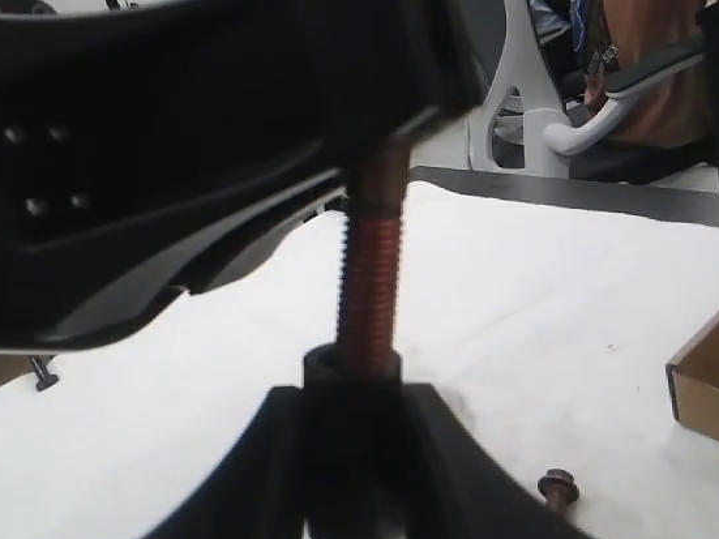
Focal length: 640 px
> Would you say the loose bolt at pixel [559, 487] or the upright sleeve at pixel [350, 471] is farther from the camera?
The loose bolt is deeper.
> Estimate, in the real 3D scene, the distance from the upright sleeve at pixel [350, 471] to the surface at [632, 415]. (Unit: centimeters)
That's roughly 32.6 cm.
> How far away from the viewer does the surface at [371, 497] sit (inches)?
4.2 in, roughly.
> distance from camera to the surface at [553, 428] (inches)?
Close to 15.4 in.
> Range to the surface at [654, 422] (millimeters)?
The depth is 373 mm.
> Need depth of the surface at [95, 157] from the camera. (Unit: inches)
I'd estimate 3.8 in.
